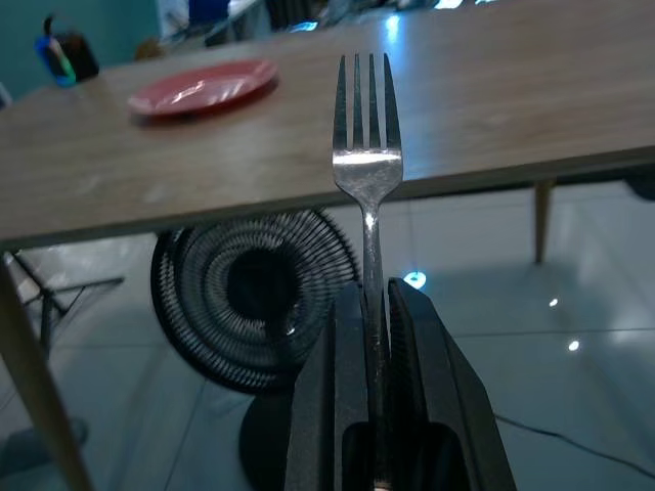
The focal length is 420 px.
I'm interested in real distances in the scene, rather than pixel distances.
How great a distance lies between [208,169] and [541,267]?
88.1 cm

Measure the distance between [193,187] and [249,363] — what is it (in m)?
0.435

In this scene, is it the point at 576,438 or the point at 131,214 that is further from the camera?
the point at 576,438

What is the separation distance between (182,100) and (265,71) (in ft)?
0.413

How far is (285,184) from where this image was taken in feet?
1.228

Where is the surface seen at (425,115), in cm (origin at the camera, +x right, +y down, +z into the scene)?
(10.2, -12.8, 43.0)

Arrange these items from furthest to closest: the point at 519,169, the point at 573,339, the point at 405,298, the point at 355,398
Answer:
the point at 573,339 > the point at 519,169 > the point at 405,298 > the point at 355,398

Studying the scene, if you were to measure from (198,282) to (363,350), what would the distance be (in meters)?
0.686

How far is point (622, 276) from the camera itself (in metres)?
0.946

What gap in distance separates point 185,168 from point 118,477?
0.779 m

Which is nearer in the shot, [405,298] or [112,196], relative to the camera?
[405,298]

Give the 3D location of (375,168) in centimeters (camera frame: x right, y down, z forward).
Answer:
(1.5, -2.2, 12.9)

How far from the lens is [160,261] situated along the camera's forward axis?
70.6 centimetres

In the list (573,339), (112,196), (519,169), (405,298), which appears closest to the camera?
(405,298)

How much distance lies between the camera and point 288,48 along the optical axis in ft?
2.602

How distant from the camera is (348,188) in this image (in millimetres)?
125

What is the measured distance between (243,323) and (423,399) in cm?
71.7

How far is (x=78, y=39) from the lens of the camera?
83.5 centimetres

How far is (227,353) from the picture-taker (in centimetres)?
74.8

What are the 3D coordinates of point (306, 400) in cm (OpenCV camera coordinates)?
(-0.3, 2.7, 7.0)

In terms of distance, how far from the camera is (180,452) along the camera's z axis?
0.889 m

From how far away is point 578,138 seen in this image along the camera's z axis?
1.118 feet

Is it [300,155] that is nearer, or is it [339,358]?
[339,358]
